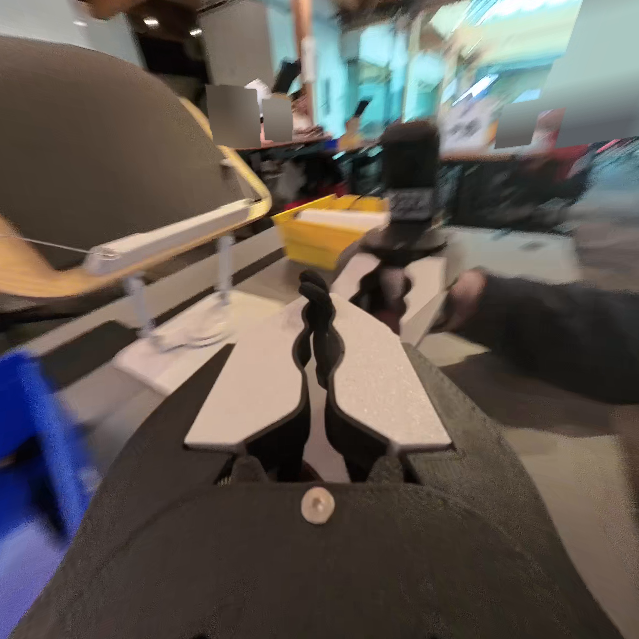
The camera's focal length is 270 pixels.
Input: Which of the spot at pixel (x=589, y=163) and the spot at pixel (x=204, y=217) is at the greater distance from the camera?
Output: spot at pixel (x=589, y=163)
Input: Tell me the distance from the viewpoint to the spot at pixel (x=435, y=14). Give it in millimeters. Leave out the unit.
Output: 4870
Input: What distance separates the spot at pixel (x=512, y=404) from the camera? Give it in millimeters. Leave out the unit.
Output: 285
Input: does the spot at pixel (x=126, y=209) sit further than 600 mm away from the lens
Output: no
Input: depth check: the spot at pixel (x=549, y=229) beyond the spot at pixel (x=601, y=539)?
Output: yes
